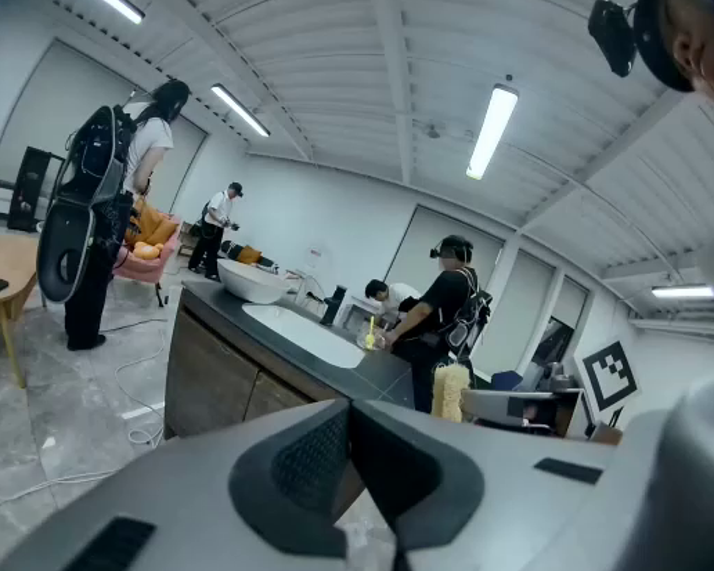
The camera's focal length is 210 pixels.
Question: In this picture, how far from the camera is point 529,332? A rough figure will do. Spell it out.
Answer: two hundred seventy-two centimetres

Question: I want to know how far the white sink at 251,281 is from point 299,278. A rough figure will do. Spell it out.
Answer: two hundred sixty-two centimetres

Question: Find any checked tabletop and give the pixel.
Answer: no checked tabletop in view

